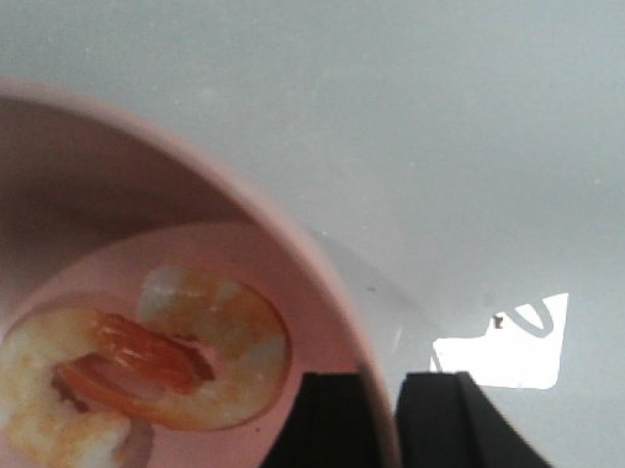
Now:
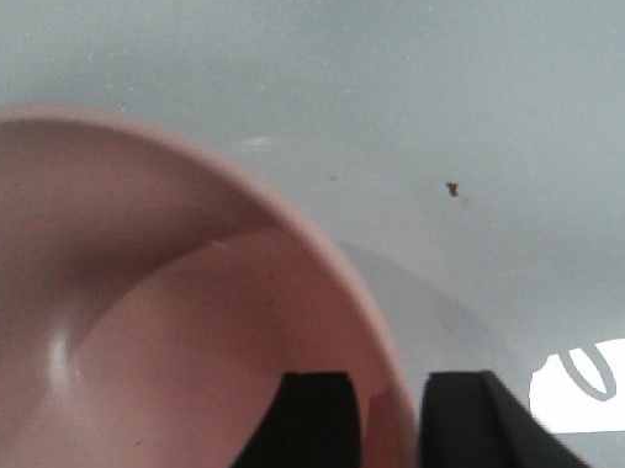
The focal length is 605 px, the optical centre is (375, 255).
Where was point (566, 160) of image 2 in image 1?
[607, 301]
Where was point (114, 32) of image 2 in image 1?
[115, 65]
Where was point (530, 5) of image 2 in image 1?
[606, 136]
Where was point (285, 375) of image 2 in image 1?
on the gripper
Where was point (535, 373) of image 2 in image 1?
out of view
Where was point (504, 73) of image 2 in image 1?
[563, 201]
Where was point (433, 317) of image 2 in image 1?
hidden
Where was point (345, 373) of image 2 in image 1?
on the gripper
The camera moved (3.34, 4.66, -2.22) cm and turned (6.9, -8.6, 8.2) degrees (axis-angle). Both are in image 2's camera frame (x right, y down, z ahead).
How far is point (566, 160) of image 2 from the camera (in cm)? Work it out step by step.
Same point in image 1: (607, 301)
Lens distortion: small
Corrected for the turn = (607, 301) rotated by (-6.9, 8.6, -8.2) degrees = (733, 338)
Parallax in y = 338 − 160 = 178 px
Pixels from centre = 338 − 255 = 83 px
Depth = (focal length × move down − pixels from centre × move ahead) ÷ parallax = (605 × 4.66 − 83 × (-2.22)) ÷ 178 = (2819.3 − (-184.26)) ÷ 178 = 3003.56 ÷ 178 = 16.9 cm
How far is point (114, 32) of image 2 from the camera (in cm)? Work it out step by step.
Same point in image 1: (115, 65)
Lens distortion: small
Corrected for the turn = (115, 65) rotated by (-6.9, 8.6, -8.2) degrees = (205, 179)
Parallax in y = 179 − 32 = 147 px
Pixels from centre = 179 − 255 = -76 px
Depth = (focal length × move down − pixels from centre × move ahead) ÷ parallax = (605 × 4.66 − (-76) × (-2.22)) ÷ 147 = (2819.3 − 168.72) ÷ 147 = 2650.58 ÷ 147 = 18.0 cm
